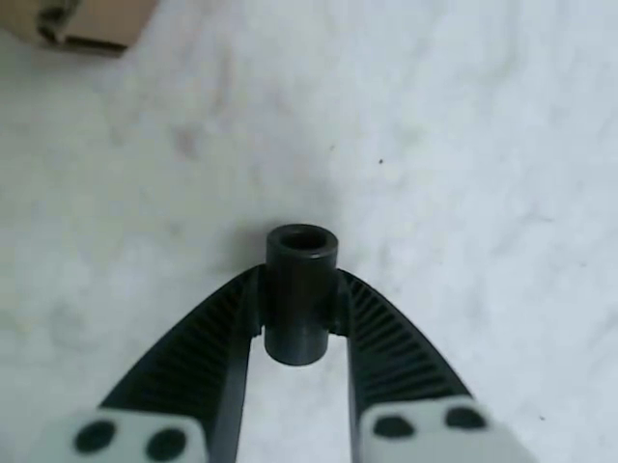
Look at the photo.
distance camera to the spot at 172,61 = 11cm
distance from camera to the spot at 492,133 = 12cm
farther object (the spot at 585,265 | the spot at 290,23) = the spot at 585,265
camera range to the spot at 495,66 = 11cm
